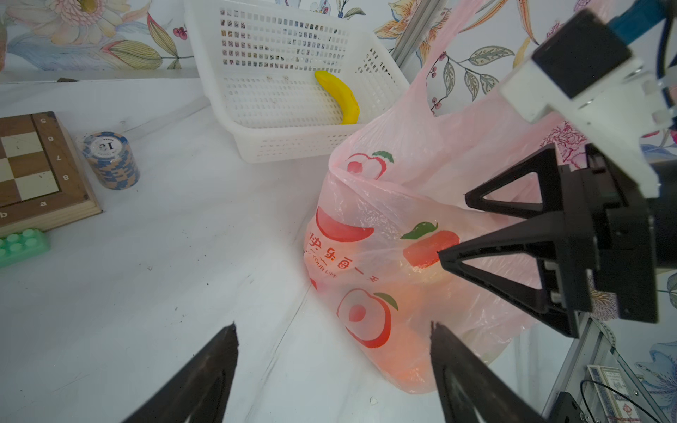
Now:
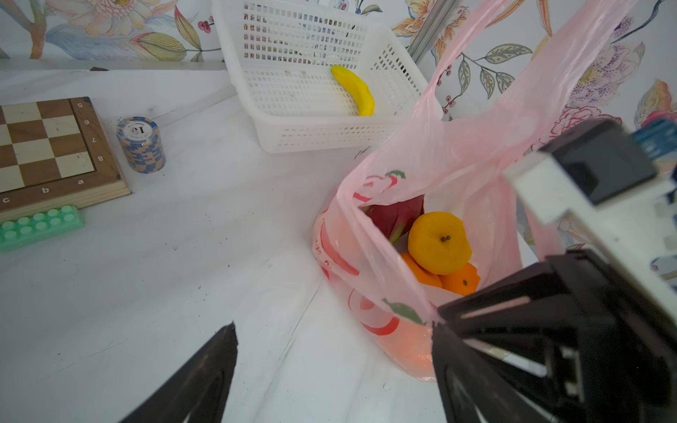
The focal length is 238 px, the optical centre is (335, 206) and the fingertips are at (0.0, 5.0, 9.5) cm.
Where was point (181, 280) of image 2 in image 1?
[156, 301]
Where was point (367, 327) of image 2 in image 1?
[357, 338]
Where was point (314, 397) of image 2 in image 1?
[298, 417]
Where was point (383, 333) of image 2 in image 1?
[373, 345]
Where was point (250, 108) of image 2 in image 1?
[224, 120]
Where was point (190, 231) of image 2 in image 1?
[166, 249]
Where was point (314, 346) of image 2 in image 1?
[299, 363]
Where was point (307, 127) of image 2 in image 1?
[286, 138]
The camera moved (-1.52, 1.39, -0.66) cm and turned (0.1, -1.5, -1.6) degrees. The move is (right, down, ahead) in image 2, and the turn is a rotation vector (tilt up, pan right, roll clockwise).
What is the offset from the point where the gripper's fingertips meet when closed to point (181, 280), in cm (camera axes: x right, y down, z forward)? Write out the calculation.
Match in image 1: (156, 301)
Lens distortion: small
Corrected for the turn = (156, 301) rotated by (-0.1, 1.5, 1.6) degrees = (163, 295)
Shift in x = 163 − 181 = -18 px
Pixels from centre = 163 − 335 = -172 px
Depth = (focal length × move right − pixels from centre × move ahead) ÷ shift = (238 × (-1.52) − (-172) × (-0.66)) ÷ (-18) = (-361.76 − 113.52) ÷ (-18) = -475.28 ÷ (-18) = 26.4 cm
Right of the camera ≈ -17.1 cm
Down from the camera ≈ 7.7 cm
From the fingertips = (right, down, depth) − fingertips = (-17.1, 7.7, 26.4) − (0.0, 5.0, 9.5) = (-17.1, 2.7, 16.9) cm
Between the fingers? no
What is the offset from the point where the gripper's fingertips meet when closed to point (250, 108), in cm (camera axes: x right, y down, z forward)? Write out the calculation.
Match in image 1: (224, 120)
Lens distortion: small
Corrected for the turn = (224, 120) rotated by (-0.1, 1.5, 1.6) degrees = (234, 119)
Shift in x = 234 − 250 = -16 px
Pixels from centre = 234 − 335 = -101 px
Depth = (focal length × move right − pixels from centre × move ahead) ÷ shift = (238 × (-1.52) − (-101) × (-0.66)) ÷ (-16) = (-361.76 − 66.66) ÷ (-16) = -428.42 ÷ (-16) = 26.8 cm
Right of the camera ≈ -9.5 cm
Down from the camera ≈ -10.4 cm
From the fingertips = (right, down, depth) − fingertips = (-9.5, -10.4, 26.8) − (0.0, 5.0, 9.5) = (-9.5, -15.4, 17.3) cm
Between the fingers? no
